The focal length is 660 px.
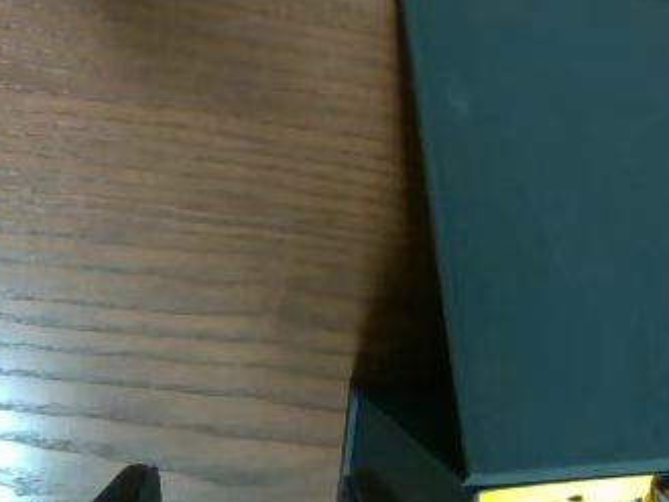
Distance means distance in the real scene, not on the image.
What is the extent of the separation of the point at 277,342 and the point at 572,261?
4.18 inches

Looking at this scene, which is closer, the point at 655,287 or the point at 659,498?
the point at 655,287

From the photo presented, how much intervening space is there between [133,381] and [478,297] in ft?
0.402

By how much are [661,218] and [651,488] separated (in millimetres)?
106

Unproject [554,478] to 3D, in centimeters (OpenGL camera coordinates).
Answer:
(6.3, -6.7, -20.1)

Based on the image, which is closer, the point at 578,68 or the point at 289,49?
the point at 289,49

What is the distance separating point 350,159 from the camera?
24.9cm

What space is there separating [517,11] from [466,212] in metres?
0.087

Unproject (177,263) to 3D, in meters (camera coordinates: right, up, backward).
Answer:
(-0.056, -0.004, -0.230)

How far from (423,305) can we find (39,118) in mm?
161

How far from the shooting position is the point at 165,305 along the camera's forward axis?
0.758 feet

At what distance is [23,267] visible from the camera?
0.688ft

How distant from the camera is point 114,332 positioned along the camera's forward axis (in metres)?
0.226

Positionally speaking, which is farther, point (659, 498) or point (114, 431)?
point (659, 498)

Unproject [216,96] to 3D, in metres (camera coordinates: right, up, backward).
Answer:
(-0.041, 0.053, -0.225)

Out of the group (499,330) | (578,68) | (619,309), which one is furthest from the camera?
(578,68)

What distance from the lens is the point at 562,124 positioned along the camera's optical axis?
24.5cm

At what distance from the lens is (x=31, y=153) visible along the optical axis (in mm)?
204

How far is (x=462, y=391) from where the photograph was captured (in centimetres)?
19.8

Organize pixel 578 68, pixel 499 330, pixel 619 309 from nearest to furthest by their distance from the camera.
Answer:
1. pixel 499 330
2. pixel 619 309
3. pixel 578 68

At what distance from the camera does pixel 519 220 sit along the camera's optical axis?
8.87 inches

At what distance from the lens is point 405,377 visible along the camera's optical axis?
27.6 centimetres

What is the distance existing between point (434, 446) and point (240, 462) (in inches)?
3.19
